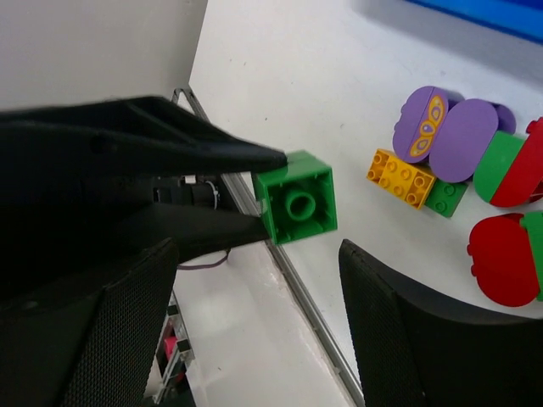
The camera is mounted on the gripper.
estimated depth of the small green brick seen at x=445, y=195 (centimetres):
28.1
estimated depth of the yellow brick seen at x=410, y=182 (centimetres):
28.8
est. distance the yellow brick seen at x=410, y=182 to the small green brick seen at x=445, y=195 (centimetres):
3.1
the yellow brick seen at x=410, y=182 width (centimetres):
2.9
